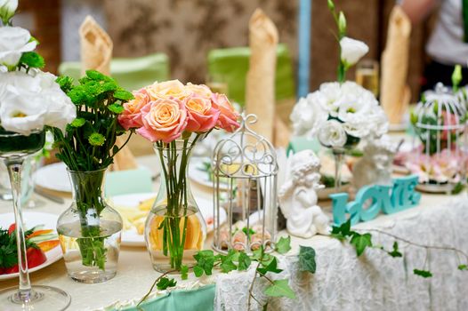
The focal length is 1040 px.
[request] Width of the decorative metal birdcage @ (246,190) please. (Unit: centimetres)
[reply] around 9.9 centimetres
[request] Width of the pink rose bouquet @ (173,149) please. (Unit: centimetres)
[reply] around 16.9 centimetres
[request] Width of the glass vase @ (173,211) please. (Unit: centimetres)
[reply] around 7.4 centimetres
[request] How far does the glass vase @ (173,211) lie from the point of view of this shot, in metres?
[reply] around 1.538 metres
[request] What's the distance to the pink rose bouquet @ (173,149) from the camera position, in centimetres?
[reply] around 152.0 centimetres
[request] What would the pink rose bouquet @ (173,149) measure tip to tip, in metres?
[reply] around 0.273 metres
